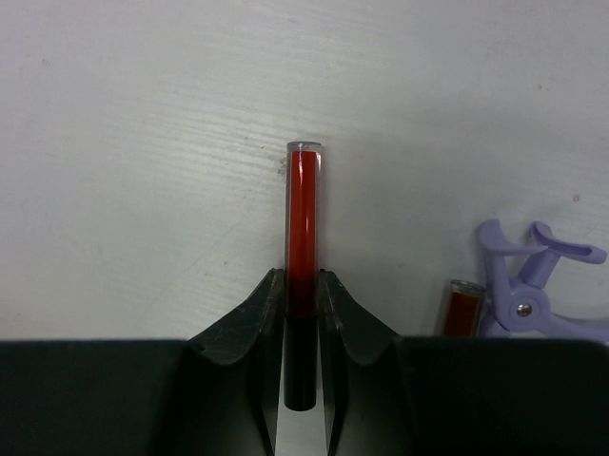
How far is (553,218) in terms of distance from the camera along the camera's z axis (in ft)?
0.459

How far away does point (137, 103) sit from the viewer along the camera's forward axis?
0.148 m

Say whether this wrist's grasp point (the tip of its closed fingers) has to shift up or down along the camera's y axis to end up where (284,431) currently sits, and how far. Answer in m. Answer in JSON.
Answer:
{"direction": "down", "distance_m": 0.066}

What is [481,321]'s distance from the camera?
0.142m

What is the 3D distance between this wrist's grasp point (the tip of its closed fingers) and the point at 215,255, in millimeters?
36

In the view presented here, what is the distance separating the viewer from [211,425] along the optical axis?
5.1cm

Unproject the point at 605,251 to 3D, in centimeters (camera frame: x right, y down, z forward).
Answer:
(11.5, 0.9, 14.0)

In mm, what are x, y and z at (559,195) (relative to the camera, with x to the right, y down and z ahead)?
(97, -12, 139)

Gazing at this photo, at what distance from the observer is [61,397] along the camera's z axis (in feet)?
0.101

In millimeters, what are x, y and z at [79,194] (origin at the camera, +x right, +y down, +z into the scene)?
(-92, -13, 154)

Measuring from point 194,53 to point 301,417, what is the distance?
0.503 feet

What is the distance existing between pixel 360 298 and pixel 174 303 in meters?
0.076

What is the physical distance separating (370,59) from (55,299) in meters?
0.163

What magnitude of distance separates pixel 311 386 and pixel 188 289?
6.3 cm

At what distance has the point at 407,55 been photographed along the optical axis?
13.8 cm

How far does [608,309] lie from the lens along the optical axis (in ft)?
0.465

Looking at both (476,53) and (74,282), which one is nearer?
(476,53)

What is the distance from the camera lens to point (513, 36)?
0.134 meters

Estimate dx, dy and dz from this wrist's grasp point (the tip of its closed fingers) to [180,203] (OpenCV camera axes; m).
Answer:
(-0.049, -0.030, 0.002)

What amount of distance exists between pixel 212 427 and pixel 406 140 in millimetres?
120

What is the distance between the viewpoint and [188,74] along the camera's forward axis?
0.475 feet

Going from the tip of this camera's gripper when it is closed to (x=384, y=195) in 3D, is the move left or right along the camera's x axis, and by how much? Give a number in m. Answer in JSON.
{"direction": "right", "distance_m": 0.032}

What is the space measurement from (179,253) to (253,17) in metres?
0.096
